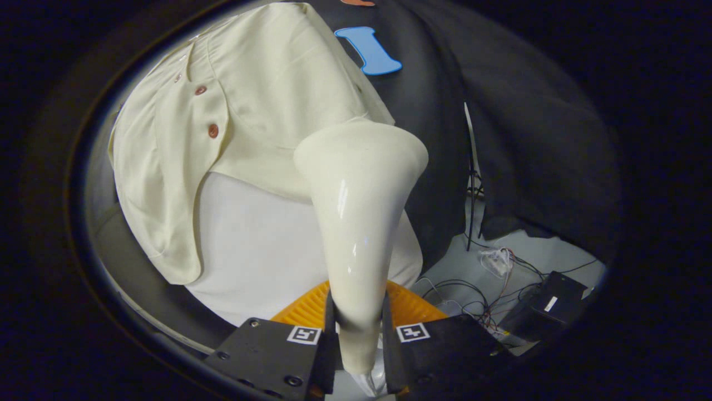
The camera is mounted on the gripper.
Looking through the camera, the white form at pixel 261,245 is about 16.4 centimeters away.
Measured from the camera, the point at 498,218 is 91.6 centimeters away.
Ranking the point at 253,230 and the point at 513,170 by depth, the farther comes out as the point at 513,170.
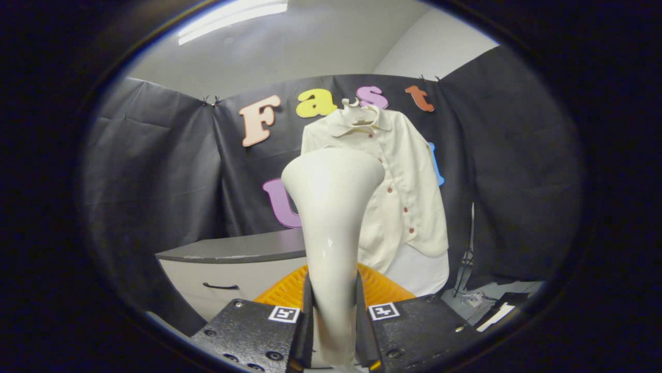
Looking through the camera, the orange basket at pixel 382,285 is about 9.4 centimeters away.
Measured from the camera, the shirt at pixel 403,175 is 50.9 centimeters away.
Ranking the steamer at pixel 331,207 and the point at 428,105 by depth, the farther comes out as the point at 428,105.
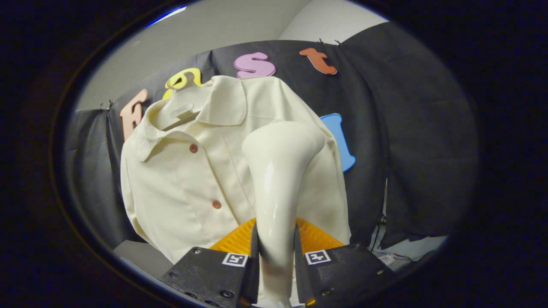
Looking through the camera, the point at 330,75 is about 65.2 centimeters away.
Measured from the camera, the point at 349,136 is 63.0 centimeters away.
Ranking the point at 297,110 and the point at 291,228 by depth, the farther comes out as the point at 297,110.
